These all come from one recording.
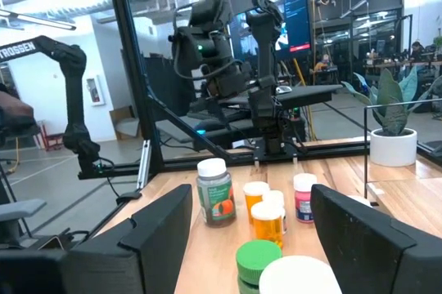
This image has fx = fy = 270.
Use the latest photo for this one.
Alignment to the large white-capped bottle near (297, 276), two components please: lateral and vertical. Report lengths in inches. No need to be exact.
right 1, then down 4
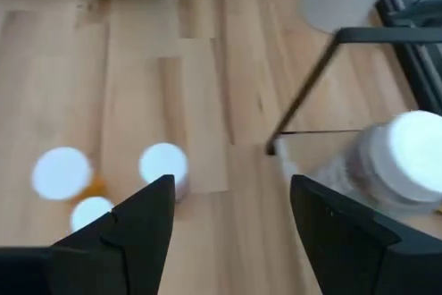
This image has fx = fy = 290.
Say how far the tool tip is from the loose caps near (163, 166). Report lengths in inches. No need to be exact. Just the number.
5
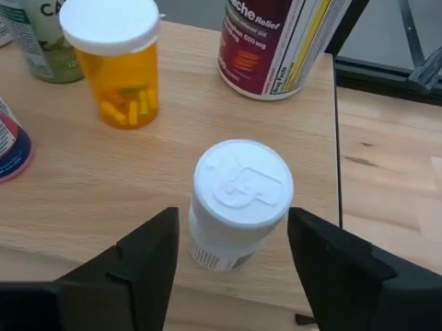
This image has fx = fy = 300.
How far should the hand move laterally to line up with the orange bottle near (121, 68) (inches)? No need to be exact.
left 2
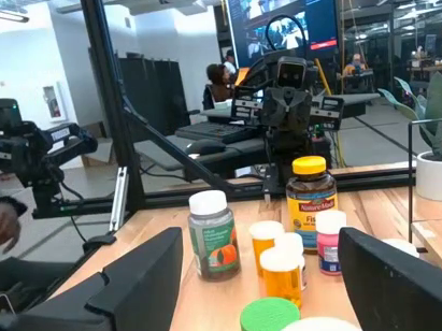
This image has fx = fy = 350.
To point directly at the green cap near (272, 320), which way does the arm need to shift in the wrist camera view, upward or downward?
down
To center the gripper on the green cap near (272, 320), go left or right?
right
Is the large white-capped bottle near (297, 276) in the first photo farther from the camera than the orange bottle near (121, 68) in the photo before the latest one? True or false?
True.
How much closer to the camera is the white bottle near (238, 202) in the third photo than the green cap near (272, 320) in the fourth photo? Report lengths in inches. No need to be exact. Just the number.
6
